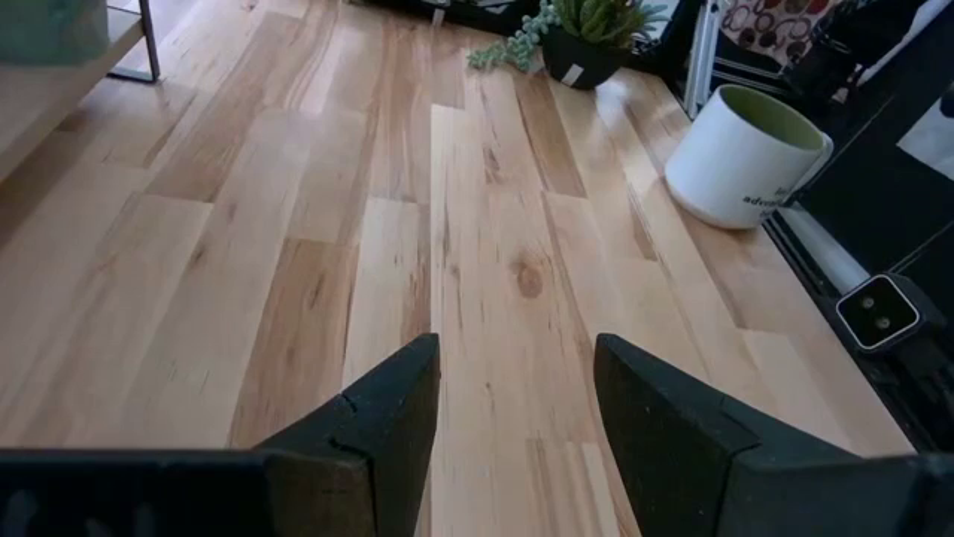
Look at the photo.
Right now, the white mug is 0.347 meters from the gripper tips.
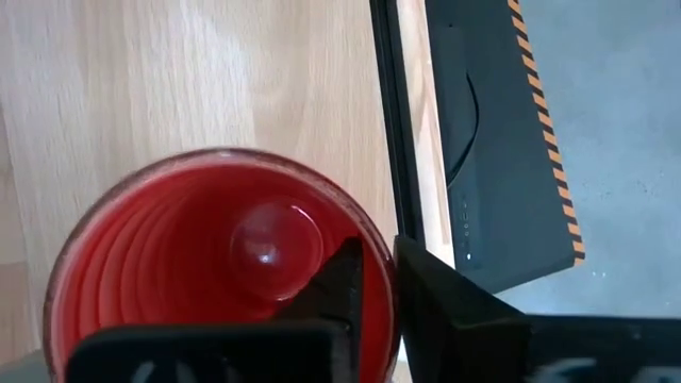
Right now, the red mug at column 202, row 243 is 0.074 meters from the gripper tips.
